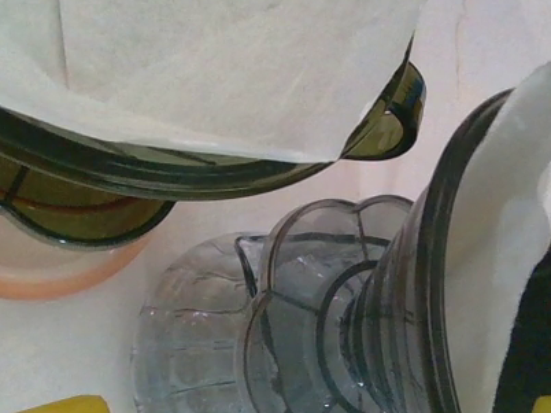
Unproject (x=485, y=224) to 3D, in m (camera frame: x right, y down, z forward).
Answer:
(0.036, 0.003, 0.090)

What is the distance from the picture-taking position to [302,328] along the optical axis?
156 mm

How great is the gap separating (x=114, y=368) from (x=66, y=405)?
14.0 cm

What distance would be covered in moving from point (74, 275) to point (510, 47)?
0.38 metres

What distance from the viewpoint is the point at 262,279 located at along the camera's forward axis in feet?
0.53

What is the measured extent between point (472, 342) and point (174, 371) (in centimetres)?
13.4

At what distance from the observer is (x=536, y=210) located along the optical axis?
0.09 meters

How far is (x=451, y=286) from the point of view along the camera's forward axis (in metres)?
0.09

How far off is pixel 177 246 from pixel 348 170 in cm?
11.3

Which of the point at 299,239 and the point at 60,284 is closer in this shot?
the point at 299,239

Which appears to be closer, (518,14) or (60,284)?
(60,284)

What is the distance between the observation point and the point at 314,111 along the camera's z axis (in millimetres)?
84

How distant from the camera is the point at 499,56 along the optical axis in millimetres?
418

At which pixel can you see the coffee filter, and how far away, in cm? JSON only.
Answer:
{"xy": [532, 224], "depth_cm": 8.7}

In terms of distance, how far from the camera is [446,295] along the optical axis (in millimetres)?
88

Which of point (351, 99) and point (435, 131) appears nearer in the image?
point (351, 99)

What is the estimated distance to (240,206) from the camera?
26.8 cm

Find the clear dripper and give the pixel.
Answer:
(272, 361)

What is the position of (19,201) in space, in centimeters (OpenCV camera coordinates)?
(-6.2, -0.1, 13.4)
